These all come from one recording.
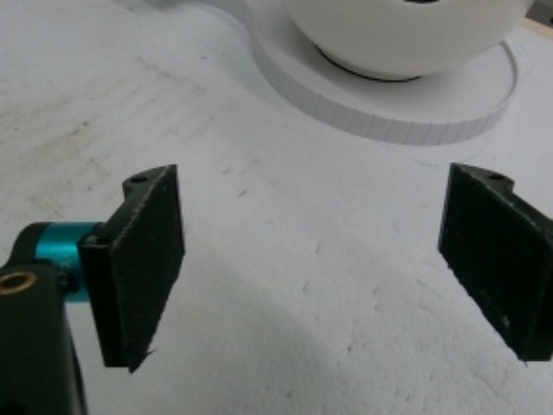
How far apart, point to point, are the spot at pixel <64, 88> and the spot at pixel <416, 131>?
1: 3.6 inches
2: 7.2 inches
2
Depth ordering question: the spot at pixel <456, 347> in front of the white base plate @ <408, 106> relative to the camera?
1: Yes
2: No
1
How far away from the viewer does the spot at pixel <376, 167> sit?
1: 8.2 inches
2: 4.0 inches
1
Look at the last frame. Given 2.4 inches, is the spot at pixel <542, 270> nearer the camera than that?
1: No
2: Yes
1
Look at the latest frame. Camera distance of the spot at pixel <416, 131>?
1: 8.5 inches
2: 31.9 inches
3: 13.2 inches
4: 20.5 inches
1
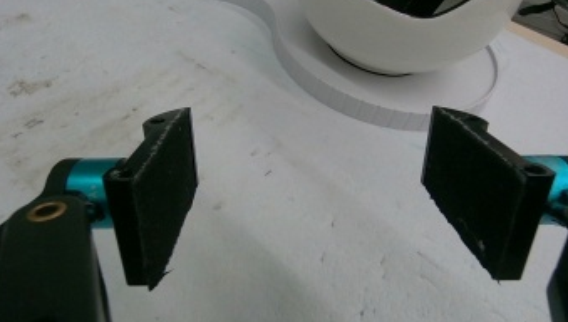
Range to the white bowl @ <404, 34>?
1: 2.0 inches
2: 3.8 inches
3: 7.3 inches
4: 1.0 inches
3
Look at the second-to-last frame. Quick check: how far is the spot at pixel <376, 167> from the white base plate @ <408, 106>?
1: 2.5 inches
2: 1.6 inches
2
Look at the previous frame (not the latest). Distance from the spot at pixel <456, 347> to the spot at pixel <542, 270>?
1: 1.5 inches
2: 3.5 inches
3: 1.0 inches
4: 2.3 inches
2
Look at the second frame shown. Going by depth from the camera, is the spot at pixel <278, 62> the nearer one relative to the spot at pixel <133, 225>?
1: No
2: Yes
1
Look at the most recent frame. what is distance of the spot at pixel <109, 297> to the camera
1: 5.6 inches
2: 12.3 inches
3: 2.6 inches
1
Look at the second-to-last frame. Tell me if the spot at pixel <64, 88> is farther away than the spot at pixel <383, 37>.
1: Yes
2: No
1
